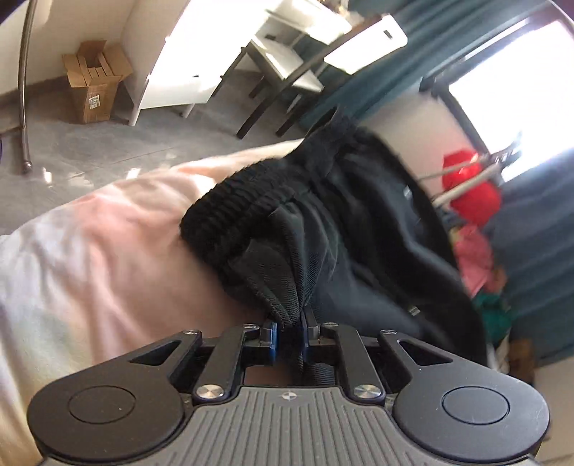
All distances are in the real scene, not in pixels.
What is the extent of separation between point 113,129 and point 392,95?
149.8cm

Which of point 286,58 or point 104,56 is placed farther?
point 286,58

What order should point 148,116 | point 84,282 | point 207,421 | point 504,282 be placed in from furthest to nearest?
1. point 504,282
2. point 148,116
3. point 84,282
4. point 207,421

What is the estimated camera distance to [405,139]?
4.900ft

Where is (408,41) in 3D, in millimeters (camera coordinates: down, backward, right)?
(-1239, -1107, 689)

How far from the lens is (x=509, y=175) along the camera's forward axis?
3.786 ft

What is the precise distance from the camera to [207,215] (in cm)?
20.5

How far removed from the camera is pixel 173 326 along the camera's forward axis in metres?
0.175

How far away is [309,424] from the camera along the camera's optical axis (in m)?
0.050

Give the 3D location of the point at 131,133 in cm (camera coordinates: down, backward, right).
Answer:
(-48.3, -88.5, -64.9)

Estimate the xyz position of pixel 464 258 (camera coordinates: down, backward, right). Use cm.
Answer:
(3.8, -122.7, 92.3)

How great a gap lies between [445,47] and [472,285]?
136.3cm

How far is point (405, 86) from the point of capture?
4.234 ft

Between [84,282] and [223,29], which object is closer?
[84,282]

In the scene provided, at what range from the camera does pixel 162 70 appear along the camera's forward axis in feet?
2.332

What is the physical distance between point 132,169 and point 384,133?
1.462 m

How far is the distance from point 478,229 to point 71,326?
170.9 cm

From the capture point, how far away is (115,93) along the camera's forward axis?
72.6 centimetres

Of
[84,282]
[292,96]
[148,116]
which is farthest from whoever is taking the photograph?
[292,96]

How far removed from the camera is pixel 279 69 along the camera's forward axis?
3.300ft

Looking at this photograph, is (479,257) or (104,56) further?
(479,257)

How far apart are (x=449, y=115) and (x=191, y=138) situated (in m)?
1.466

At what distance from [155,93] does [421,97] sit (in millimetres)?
1459
